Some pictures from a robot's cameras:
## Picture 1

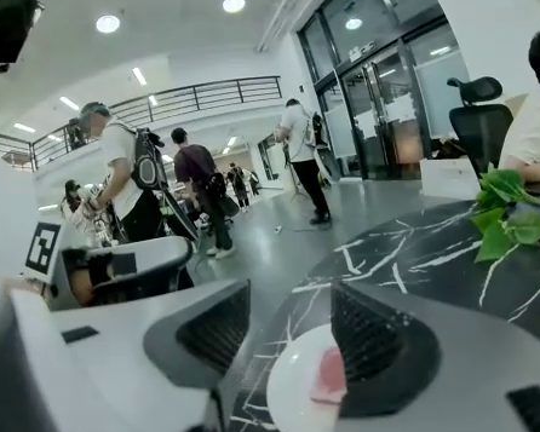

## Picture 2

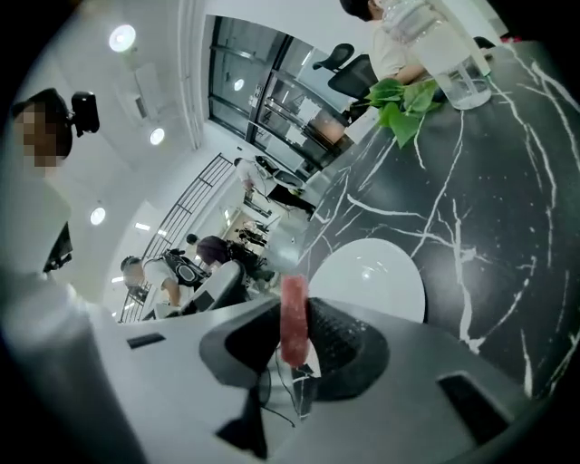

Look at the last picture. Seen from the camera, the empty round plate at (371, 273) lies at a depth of 0.13 m.
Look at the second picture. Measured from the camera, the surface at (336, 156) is 3.46 m away.
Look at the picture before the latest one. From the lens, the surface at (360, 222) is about 2.09 m away.
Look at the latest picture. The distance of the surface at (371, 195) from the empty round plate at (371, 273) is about 0.13 m.
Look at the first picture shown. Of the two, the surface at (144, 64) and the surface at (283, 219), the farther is the surface at (144, 64).
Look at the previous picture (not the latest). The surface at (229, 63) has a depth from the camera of 4.14 m.
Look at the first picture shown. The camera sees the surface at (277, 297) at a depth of 1.36 m.
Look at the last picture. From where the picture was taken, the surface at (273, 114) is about 3.02 m away.
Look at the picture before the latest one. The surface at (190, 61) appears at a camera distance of 3.81 m.
